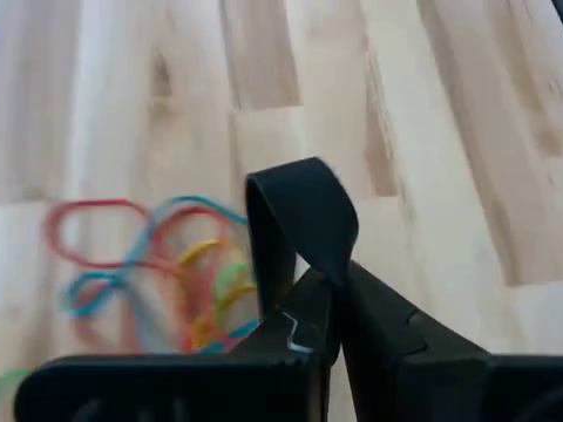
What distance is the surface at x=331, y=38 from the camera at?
236 millimetres

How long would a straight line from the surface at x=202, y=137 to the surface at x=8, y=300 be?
121 millimetres

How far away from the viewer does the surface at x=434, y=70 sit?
225 millimetres

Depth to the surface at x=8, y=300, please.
185 millimetres

